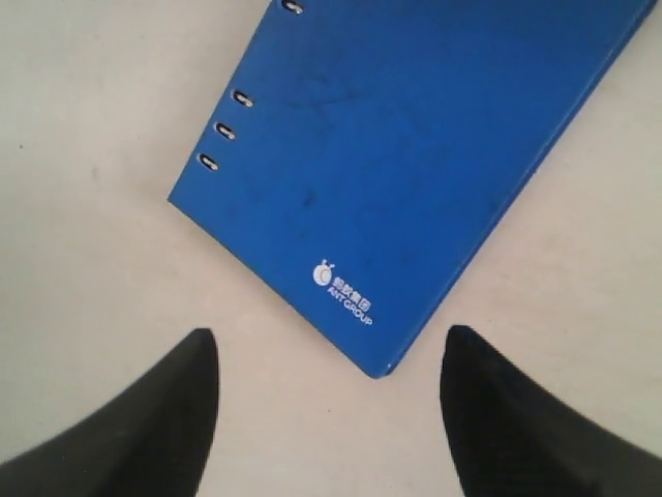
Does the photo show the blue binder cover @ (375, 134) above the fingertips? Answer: Yes.
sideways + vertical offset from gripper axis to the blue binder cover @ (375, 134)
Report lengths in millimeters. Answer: 23 mm right, then 31 mm up.
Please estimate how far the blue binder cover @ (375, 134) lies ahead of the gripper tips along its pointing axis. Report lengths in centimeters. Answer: 12.5 cm.
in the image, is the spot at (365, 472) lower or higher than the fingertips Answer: Lower.
